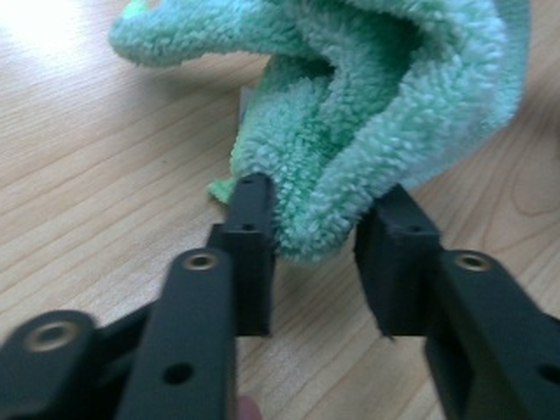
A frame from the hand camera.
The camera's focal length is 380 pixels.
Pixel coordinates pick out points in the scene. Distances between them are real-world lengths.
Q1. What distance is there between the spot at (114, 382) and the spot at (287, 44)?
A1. About 3.6 inches

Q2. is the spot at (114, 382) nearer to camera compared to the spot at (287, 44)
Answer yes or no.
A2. Yes

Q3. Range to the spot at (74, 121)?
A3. About 6.1 inches

